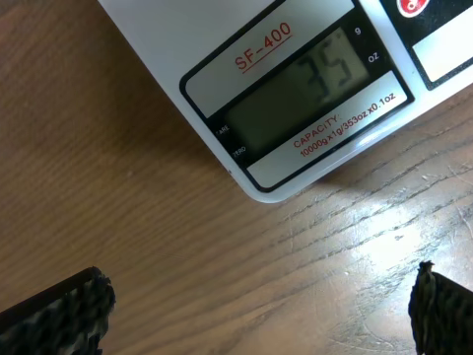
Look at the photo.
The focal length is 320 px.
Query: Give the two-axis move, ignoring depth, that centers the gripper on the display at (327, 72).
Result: right 0.9 inches; up 2.2 inches
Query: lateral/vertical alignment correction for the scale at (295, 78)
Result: right 0.5 inches; up 2.1 inches
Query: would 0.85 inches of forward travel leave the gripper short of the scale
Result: yes
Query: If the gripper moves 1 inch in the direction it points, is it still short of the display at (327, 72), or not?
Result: yes
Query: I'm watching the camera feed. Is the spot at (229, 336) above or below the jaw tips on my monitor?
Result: below
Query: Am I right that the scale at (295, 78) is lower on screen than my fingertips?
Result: no
